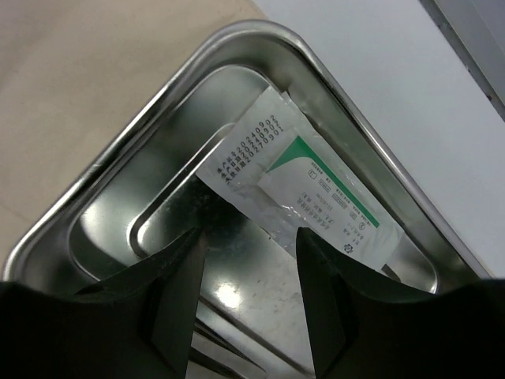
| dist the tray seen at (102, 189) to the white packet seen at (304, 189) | 10.5 cm |
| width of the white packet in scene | 6.0 cm |
